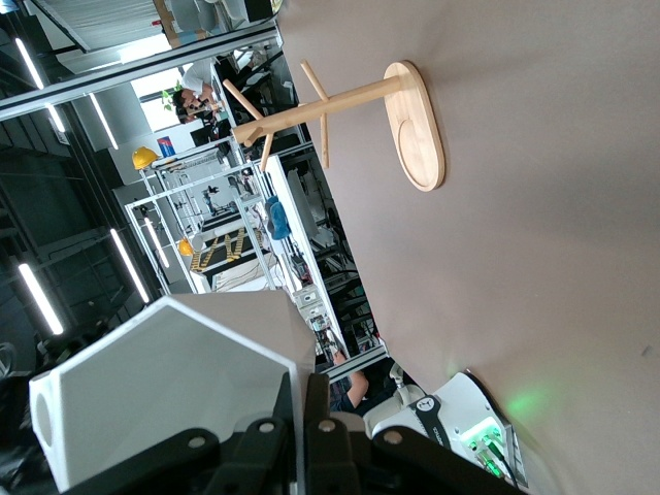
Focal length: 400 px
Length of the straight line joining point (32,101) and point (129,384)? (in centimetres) 137.6 cm
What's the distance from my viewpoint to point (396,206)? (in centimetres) 90.8 cm
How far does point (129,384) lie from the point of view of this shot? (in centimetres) 15.4 cm
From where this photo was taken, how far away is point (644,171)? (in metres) 0.345 m
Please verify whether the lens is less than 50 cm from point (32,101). nope
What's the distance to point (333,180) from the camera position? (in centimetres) 134.4 cm
